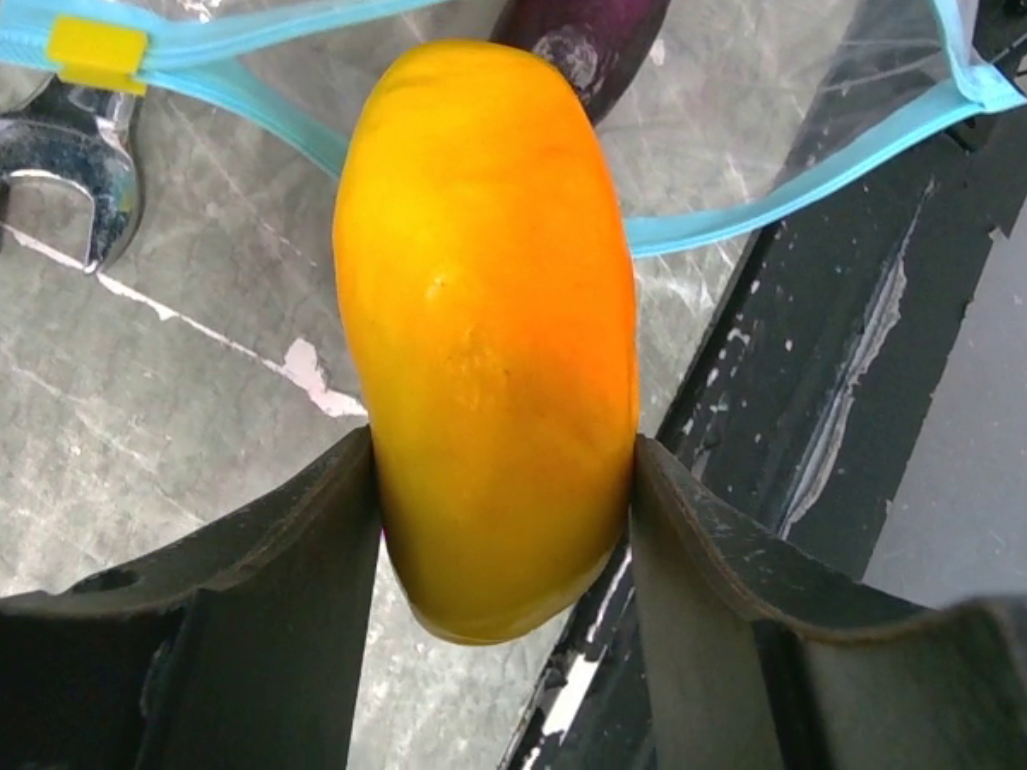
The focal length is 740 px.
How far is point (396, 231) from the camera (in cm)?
12.2
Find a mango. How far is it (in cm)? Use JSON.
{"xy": [481, 255], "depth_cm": 11.9}
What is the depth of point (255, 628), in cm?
8.0
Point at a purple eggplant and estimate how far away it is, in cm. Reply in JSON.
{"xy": [582, 16], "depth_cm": 21.7}
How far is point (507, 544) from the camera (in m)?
0.121
